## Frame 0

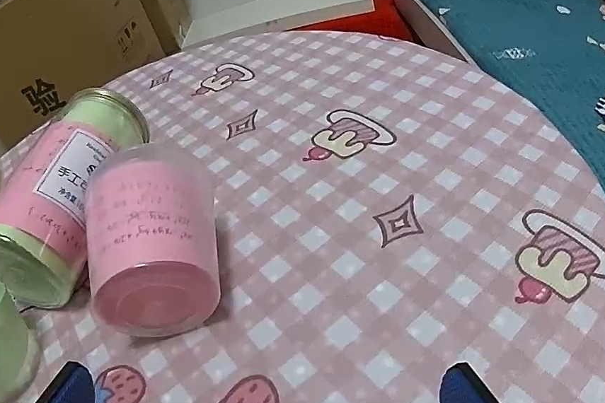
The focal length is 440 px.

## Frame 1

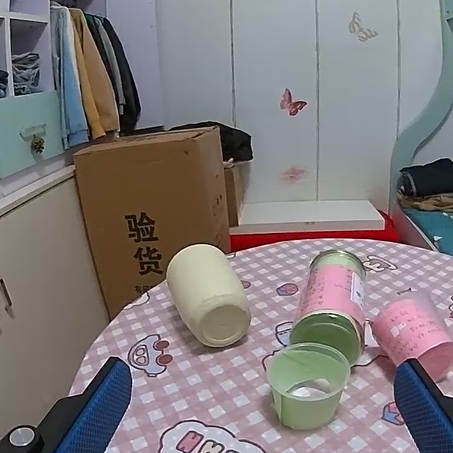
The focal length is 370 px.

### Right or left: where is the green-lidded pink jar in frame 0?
left

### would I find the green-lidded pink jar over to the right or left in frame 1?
right

